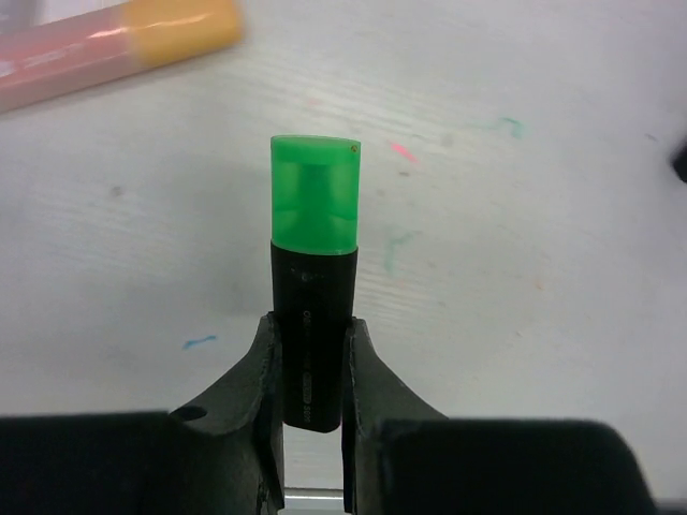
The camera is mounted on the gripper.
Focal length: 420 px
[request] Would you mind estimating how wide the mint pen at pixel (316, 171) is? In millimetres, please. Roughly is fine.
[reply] Just about 25 millimeters.
